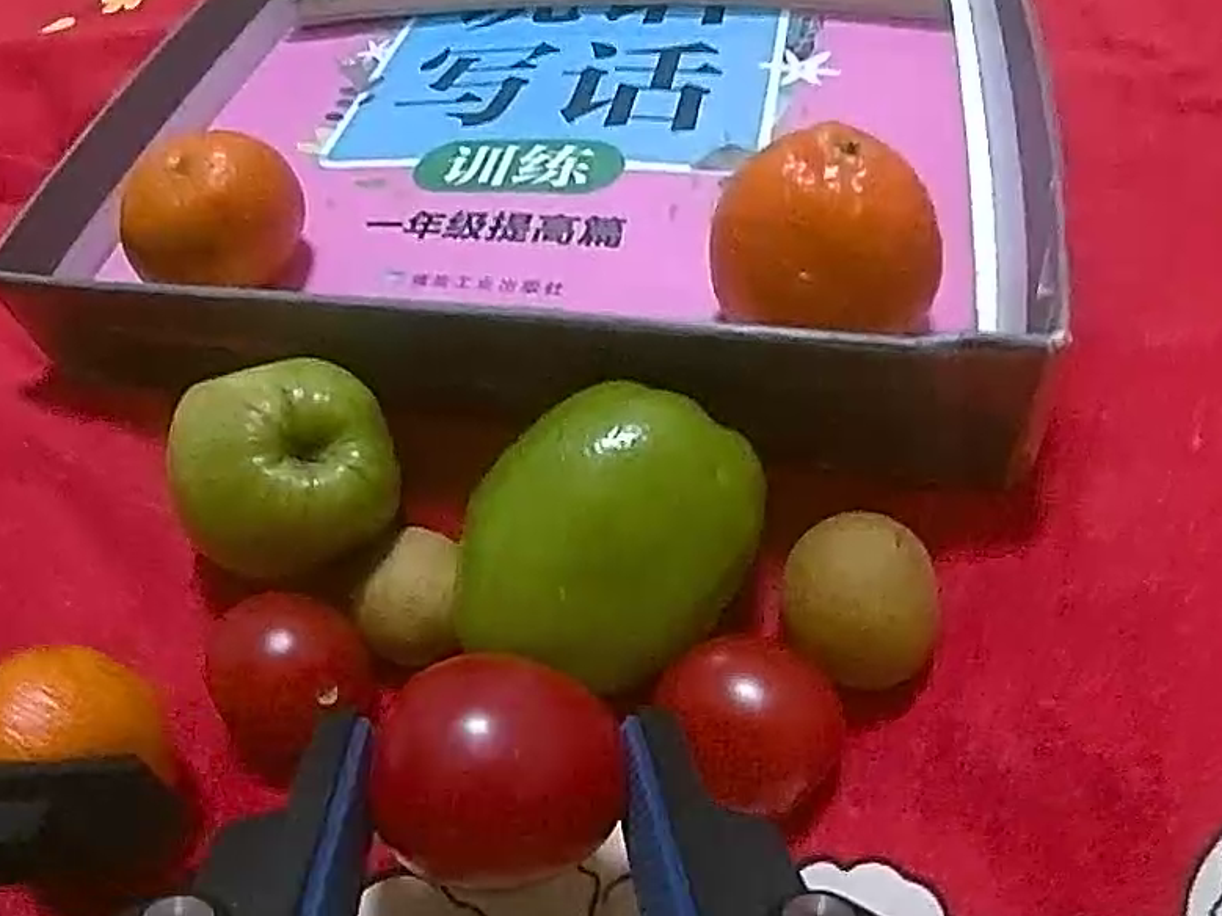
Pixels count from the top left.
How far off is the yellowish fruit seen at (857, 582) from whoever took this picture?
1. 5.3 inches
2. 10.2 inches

1.

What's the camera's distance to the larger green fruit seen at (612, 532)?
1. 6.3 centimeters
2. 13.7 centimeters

2.

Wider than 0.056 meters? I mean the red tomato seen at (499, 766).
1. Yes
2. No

2.

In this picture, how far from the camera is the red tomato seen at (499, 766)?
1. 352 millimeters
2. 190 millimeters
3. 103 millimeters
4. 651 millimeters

3.

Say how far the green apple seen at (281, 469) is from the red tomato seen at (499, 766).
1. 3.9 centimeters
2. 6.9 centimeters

2.

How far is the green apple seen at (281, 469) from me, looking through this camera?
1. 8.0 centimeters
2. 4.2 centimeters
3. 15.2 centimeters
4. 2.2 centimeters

3.

